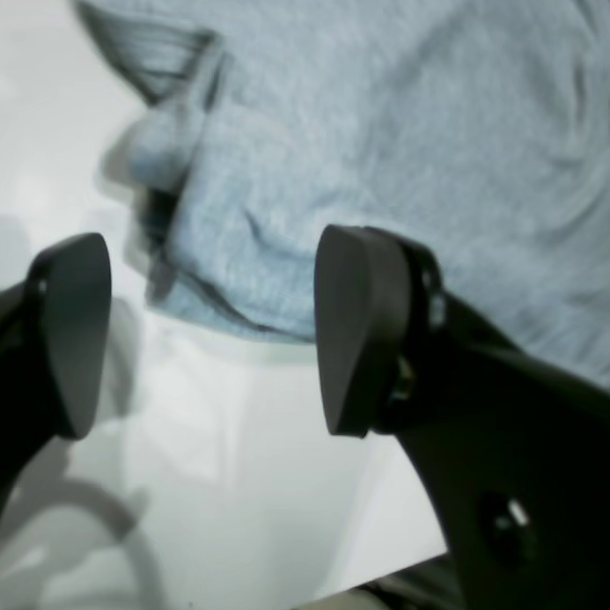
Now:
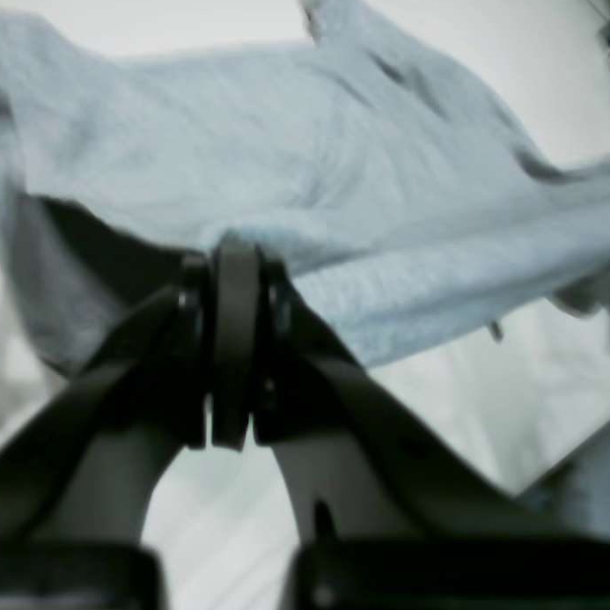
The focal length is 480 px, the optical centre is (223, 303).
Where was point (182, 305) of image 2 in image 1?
on the gripper
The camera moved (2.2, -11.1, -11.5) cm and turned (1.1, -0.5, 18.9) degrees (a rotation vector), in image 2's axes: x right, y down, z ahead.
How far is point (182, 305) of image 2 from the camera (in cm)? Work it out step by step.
Match in image 1: it moves with the camera, so can't triangulate
Depth by eye ≈ 10.1 cm
